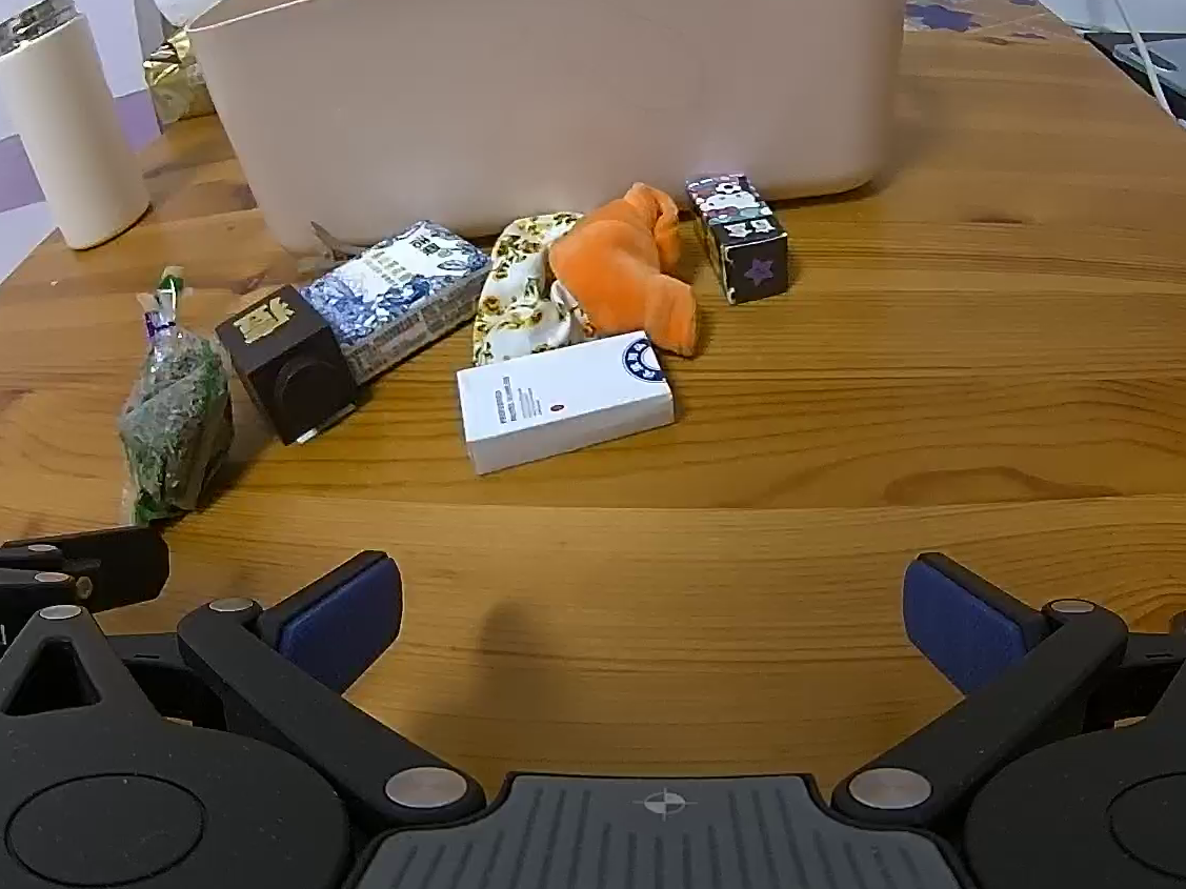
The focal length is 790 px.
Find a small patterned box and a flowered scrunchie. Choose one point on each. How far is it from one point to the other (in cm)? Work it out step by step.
Small patterned box: pixel (740, 237), depth: about 25.5 cm
Flowered scrunchie: pixel (522, 282), depth: about 24.6 cm
Gap in the image plane: about 7.2 cm
Depth gap = 25.5 - 24.6 = 0.9 cm
Straight-line distance = sqrt(gap in the image plane^2 + depth gap^2) = sqrt(7.2^2 + 0.9^2) = 7.3 cm
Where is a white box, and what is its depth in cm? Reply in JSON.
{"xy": [564, 403], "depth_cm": 21.4}
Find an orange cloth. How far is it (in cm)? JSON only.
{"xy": [638, 266], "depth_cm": 24.1}
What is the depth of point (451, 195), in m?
0.290
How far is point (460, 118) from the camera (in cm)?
26.6
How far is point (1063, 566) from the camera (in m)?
0.174
